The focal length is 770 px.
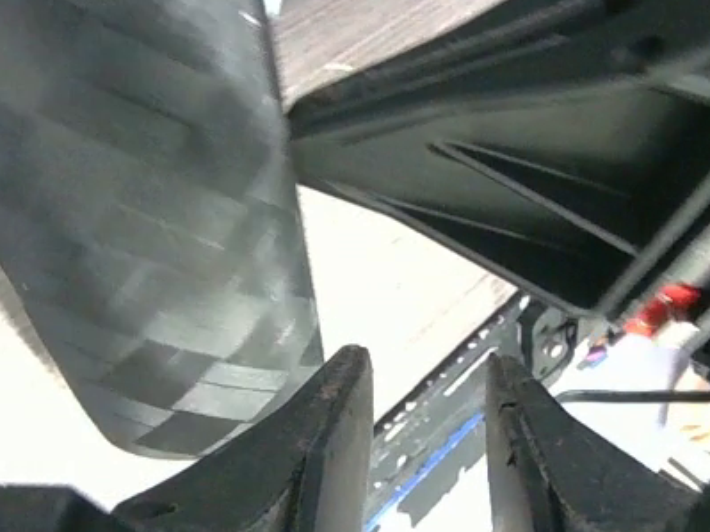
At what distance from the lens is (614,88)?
0.425ft

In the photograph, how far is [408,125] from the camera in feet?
0.500

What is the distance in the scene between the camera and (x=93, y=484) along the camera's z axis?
0.242 metres

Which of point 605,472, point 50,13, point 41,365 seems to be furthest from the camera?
point 41,365

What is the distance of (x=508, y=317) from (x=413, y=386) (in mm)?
66

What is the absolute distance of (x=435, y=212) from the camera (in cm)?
17.2

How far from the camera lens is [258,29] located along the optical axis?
143 millimetres

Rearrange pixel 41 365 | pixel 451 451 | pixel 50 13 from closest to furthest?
pixel 50 13 < pixel 41 365 < pixel 451 451

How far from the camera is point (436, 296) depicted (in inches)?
13.00

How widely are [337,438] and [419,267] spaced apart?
213 mm

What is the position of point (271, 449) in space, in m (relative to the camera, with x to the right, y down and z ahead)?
(-0.010, 0.022, 0.093)

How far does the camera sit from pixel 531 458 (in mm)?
87

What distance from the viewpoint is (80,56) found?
129mm

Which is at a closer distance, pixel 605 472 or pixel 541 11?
pixel 605 472

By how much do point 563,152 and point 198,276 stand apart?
0.080 m

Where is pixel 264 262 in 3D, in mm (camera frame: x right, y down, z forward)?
(-19, -1, 173)

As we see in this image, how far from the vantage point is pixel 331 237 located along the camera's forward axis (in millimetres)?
262

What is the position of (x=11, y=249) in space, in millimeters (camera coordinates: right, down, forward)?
(-66, -3, 155)

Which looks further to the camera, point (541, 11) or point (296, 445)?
point (541, 11)

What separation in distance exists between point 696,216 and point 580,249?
0.031 m

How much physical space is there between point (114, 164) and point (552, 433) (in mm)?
90

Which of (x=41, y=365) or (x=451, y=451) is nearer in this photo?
(x=41, y=365)

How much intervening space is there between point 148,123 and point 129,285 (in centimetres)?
3.7
